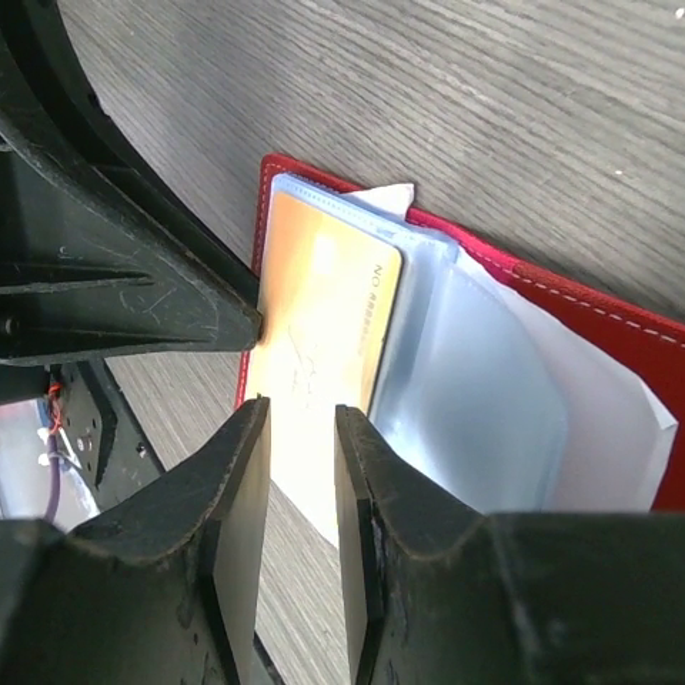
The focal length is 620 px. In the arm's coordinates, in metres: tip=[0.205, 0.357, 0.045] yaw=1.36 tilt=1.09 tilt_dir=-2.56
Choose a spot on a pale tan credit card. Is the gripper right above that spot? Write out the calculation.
Pale tan credit card: pixel (333, 270)
Spot straight below the gripper: (382, 395)
Offset right in the picture ≈ -0.010 m
Offset up in the picture ≈ 0.034 m
Picture right, in the arm's axes = (cos(yaw), sin(yaw)) = (cos(1.36), sin(1.36)) = (0.209, 0.978)
Picture up, in the arm's axes = (-sin(yaw), cos(yaw)) = (-0.978, 0.209)
Move = offset right · picture right + offset up · picture up = -0.010 · (0.209, 0.978) + 0.034 · (-0.978, 0.209) = (-0.035, -0.003) m
New position = tip + move = (0.205, 0.357) + (-0.035, -0.003) = (0.170, 0.354) m
Distance to move = √((-0.035)² + (-0.003)²) = 0.035 m
Lined up (within 0.02 m)? 0.035 ≥ 0.02, so no
